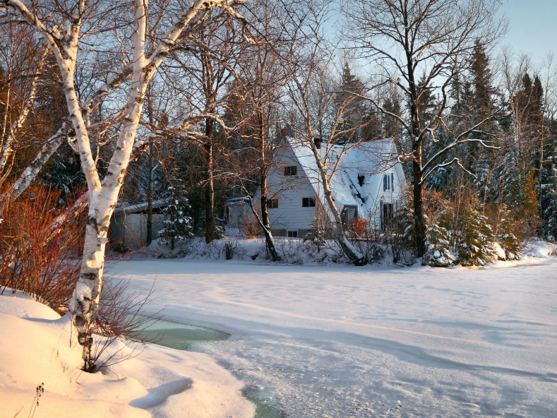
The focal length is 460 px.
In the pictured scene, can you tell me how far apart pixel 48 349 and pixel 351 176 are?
31212 millimetres

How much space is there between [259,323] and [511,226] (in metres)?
15.8

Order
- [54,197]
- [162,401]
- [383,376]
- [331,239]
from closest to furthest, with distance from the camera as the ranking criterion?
[162,401]
[383,376]
[54,197]
[331,239]

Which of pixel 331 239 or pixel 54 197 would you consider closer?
pixel 54 197

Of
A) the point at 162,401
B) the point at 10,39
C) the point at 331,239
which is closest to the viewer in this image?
the point at 162,401

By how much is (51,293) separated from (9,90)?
380 centimetres

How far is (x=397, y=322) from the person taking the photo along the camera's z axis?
815 centimetres

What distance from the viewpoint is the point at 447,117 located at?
55.4ft

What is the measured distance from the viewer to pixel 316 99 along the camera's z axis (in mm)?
18184

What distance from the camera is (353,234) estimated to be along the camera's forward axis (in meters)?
19.9

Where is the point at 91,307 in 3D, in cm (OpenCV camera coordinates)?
(-176, 93, 421)

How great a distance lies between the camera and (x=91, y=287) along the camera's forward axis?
418 cm

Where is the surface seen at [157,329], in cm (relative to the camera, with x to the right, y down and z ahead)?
(-204, 203, 765)

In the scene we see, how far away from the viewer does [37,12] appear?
218 inches

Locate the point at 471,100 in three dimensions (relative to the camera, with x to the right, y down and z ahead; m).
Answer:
(10.60, -5.99, 25.96)

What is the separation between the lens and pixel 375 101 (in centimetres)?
1716

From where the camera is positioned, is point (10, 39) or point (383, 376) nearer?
point (383, 376)

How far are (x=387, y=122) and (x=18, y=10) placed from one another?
54.4 ft

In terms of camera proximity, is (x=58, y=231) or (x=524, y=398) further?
(x=58, y=231)

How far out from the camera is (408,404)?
4717 millimetres

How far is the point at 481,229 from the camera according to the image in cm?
1748

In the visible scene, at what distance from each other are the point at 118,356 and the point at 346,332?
3.80m

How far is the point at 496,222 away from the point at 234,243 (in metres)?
11.4
